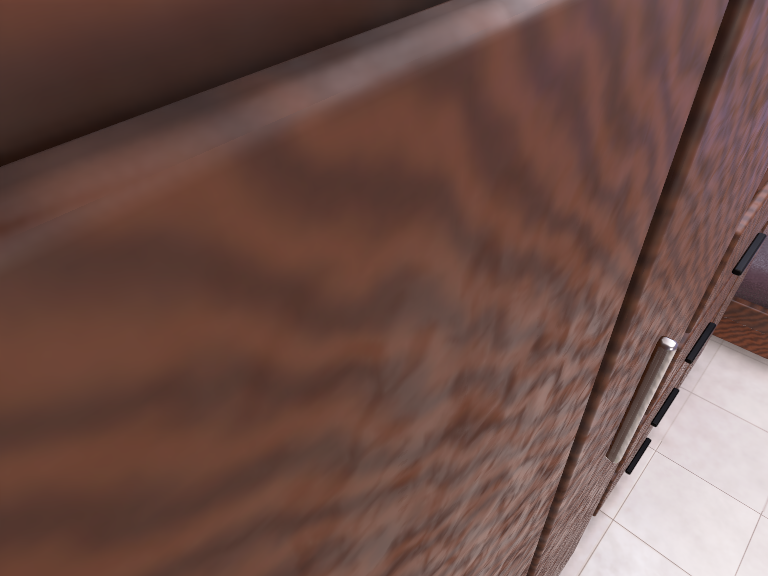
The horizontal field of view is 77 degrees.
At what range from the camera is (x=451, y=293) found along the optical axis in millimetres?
160

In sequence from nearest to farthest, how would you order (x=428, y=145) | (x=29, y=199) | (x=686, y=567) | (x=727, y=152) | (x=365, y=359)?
(x=29, y=199)
(x=428, y=145)
(x=365, y=359)
(x=727, y=152)
(x=686, y=567)

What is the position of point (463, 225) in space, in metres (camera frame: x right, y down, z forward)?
(0.024, -0.019, 0.146)

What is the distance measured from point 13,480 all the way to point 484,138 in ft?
0.417

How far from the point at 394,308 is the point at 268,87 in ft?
0.232

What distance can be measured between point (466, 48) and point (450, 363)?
0.369 ft

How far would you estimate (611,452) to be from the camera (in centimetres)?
88.7

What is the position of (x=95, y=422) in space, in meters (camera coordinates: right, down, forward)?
(-0.051, 0.024, 0.084)

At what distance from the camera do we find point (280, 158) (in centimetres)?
8.8

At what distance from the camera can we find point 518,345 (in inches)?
9.30

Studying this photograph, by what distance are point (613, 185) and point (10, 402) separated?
242mm

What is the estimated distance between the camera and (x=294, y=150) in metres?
0.089

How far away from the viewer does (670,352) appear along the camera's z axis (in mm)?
681

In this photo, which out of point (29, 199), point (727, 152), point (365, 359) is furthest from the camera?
point (727, 152)

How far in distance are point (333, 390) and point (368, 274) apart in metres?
0.036

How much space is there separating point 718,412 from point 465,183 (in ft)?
9.105

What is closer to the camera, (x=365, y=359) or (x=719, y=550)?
(x=365, y=359)

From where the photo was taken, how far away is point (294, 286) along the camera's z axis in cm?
10.5

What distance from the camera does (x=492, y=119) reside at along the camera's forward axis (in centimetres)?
13.2

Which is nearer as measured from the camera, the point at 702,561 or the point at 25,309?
the point at 25,309

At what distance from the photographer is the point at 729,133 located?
1.282 feet

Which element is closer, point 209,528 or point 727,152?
point 209,528

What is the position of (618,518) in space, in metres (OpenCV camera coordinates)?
(0.979, 0.963, 2.005)
